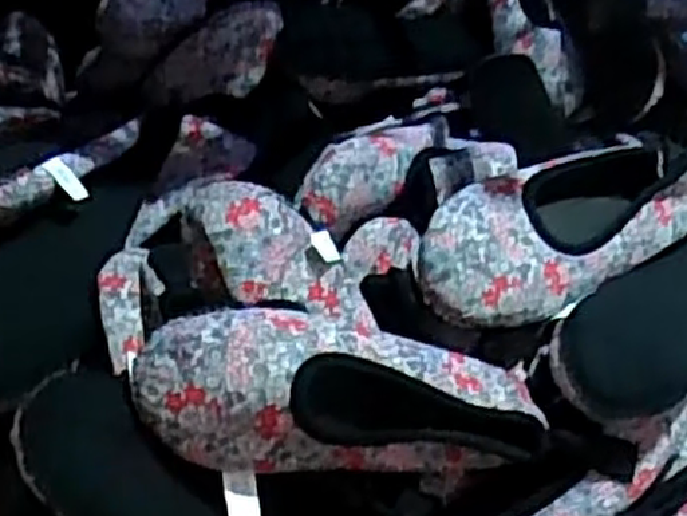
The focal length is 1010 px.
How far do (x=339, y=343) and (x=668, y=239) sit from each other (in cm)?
29.3

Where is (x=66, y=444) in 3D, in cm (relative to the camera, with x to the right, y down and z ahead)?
(-14.8, 10.0, 55.7)

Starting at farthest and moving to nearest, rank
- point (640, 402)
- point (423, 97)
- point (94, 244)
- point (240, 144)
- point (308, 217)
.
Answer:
point (423, 97), point (240, 144), point (94, 244), point (308, 217), point (640, 402)

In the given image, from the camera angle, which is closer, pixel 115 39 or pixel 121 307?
pixel 121 307

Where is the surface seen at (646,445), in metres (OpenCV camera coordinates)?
(0.199, 0.123, 0.643)

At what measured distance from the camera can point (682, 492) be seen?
0.660 metres

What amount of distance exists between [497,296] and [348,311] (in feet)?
0.330

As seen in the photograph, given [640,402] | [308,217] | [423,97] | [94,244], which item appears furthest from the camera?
[423,97]

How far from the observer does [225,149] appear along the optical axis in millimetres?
836

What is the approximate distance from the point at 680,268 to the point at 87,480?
1.488 ft

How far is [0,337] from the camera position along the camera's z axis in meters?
0.652

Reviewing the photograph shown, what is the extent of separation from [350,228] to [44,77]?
0.363 m

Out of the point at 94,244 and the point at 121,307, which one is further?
the point at 94,244

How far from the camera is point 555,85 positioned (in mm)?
948

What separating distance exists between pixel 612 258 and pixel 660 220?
0.060 m

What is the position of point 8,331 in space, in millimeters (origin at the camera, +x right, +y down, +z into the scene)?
(-209, 47, 657)

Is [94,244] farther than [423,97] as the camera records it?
No

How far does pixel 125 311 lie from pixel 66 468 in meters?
0.132

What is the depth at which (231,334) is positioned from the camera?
0.574 metres

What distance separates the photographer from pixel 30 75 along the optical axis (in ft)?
2.903

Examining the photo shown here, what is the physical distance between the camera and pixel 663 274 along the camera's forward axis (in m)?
0.739

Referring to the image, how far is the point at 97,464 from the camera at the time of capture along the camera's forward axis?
1.857ft

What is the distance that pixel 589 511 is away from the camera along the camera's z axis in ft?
2.089
